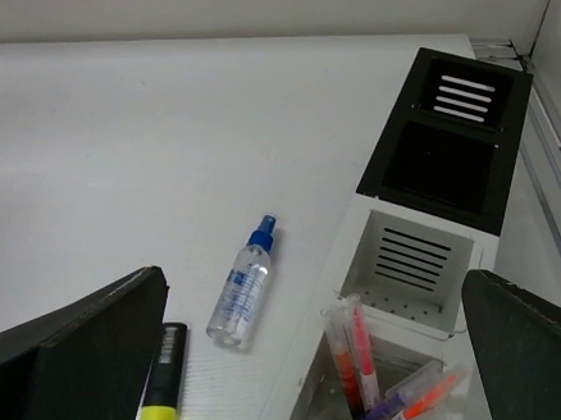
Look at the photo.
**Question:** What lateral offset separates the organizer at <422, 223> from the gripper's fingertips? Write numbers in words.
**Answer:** seventy-seven millimetres right

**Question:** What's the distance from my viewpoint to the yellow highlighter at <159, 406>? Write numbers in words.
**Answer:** three hundred eighty-eight millimetres

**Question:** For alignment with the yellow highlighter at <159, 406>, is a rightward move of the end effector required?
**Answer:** no

